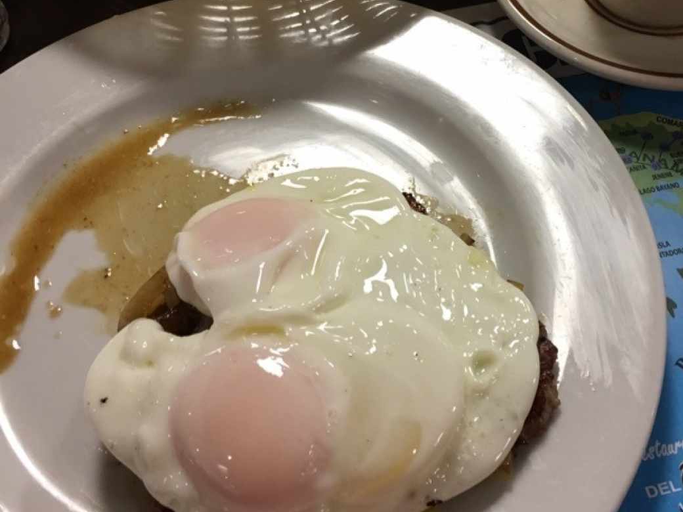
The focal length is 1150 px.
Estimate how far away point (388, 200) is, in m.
0.380
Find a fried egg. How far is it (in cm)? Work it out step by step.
Position in the image: (320, 367)
Endpoints: (98, 431), (532, 307)
Span in the image = √((532 - 98)² + (431 - 307)²) = 451 px
Real span ≈ 13.4 cm
Distance = focal length × real span / span in the image = 1150 × 13.4 / 451 = 34.2 cm
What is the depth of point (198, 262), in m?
0.356
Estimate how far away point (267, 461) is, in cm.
32.6
